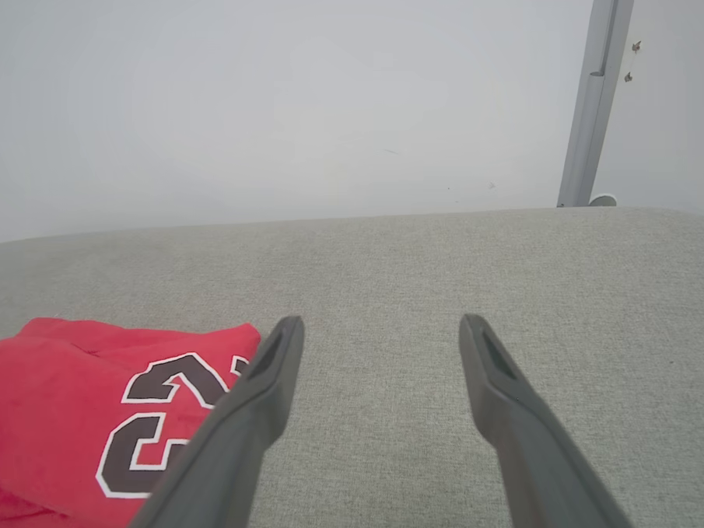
What is the depth value of pixel (x=41, y=50)? (Unit: metres) -> 0.563 m.
pixel (x=528, y=232) or pixel (x=664, y=93) nearer to camera -> Pixel (x=528, y=232).
Which one's nearer, pixel (x=50, y=126) or pixel (x=275, y=27)? -> Pixel (x=275, y=27).
Answer this for the image: pixel (x=467, y=3) closer to the camera than pixel (x=623, y=104)? Yes or no? -> Yes.
Please determine how far apart pixel (x=528, y=232) and pixel (x=50, y=126) are. (Unit: metres) -> 0.751 m.
Roughly how far is pixel (x=623, y=104) from pixel (x=664, y=93) in the actual scene? (Unit: metres) -> 0.061 m.
